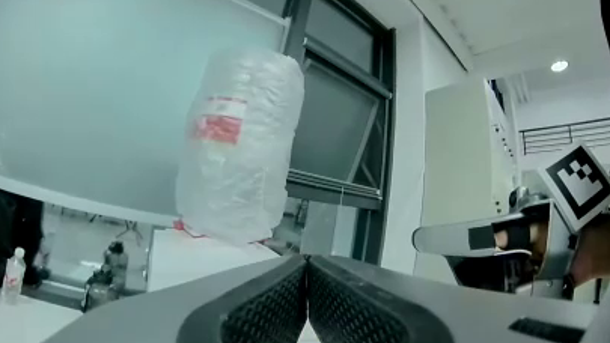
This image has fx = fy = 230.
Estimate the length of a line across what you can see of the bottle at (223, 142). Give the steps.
Real size ~ 25.6 cm
Edges: (185, 135), (289, 155)
Apparent size = sqrt((289 - 185)**2 + (155 - 135)**2) = 106 px
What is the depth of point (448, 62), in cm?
227.9
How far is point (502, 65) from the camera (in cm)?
239.9
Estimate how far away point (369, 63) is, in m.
2.11
